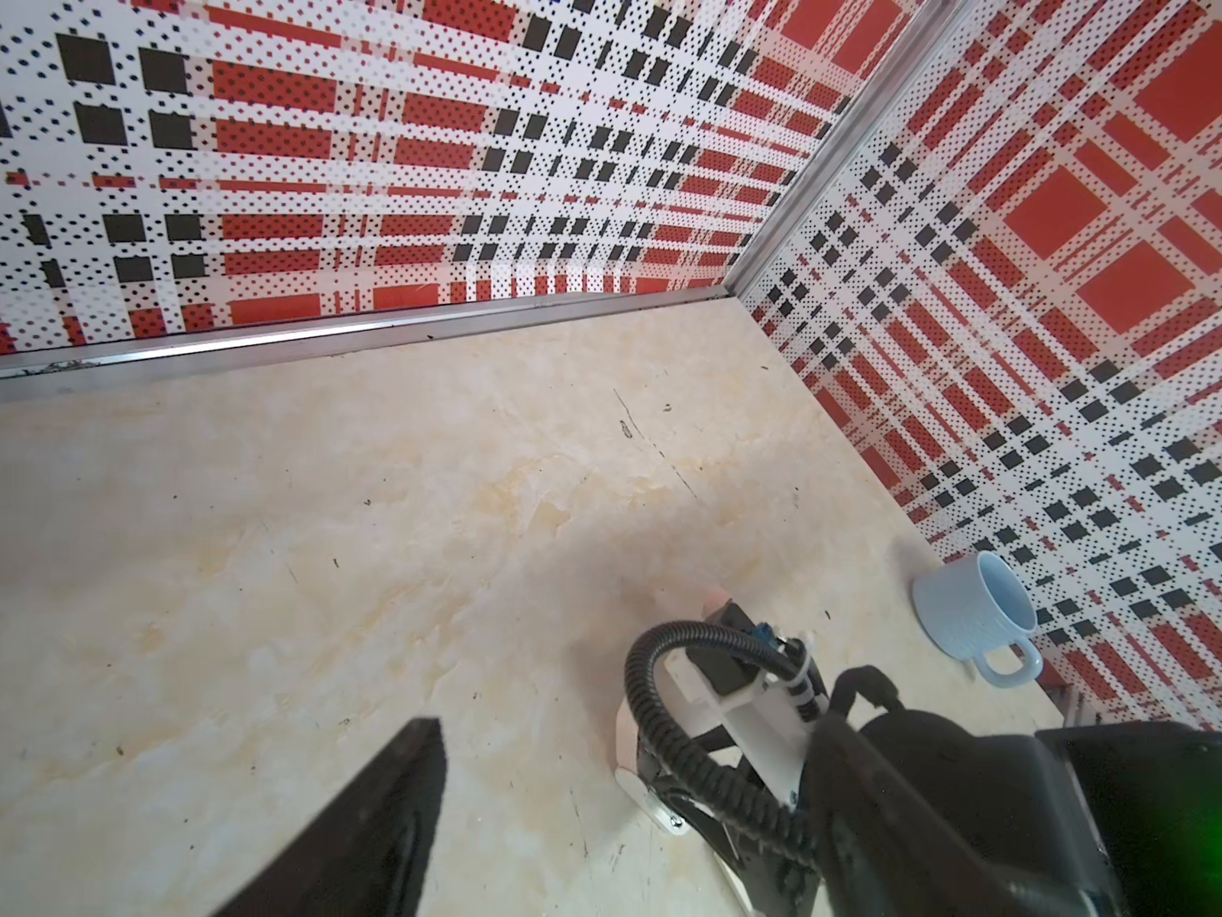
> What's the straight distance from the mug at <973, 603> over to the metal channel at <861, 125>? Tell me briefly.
approx 23.6 in
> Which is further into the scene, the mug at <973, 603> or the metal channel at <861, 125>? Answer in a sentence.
I think the metal channel.
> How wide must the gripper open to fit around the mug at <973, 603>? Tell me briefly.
Around 4.5 in, I'd say.
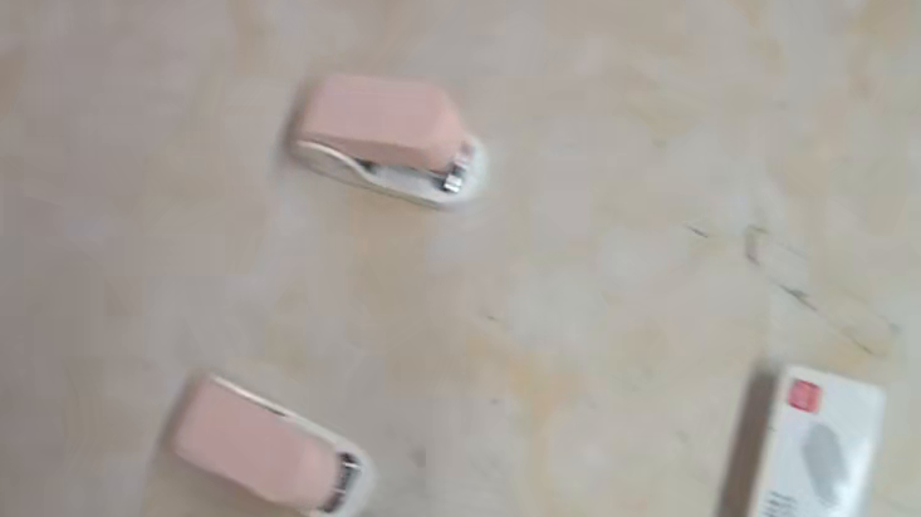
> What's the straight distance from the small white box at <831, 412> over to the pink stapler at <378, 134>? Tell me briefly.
approx 6.6 in
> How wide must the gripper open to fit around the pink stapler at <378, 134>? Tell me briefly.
Around 1.5 in, I'd say.
